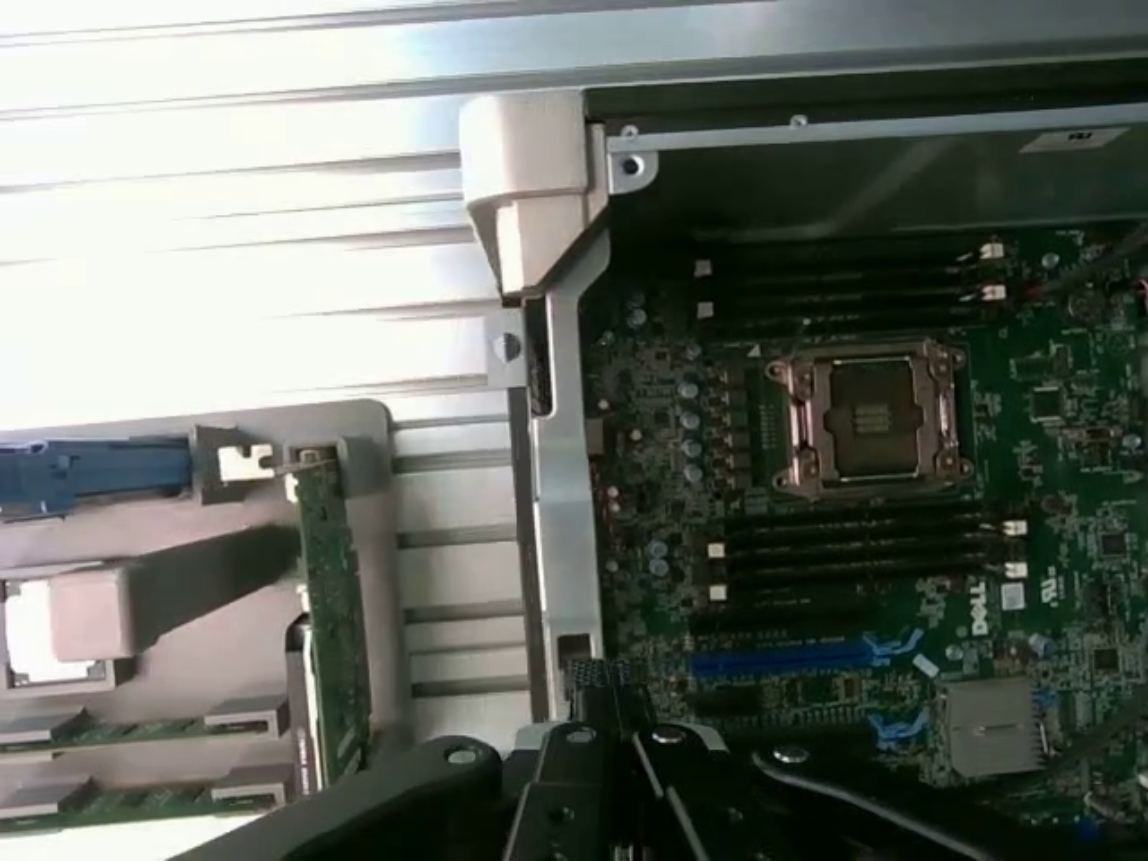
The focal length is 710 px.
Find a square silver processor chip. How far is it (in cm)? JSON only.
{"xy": [870, 404], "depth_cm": 35.4}
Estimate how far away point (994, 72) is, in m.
0.222
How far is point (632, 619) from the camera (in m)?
0.356
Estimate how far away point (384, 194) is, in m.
0.372
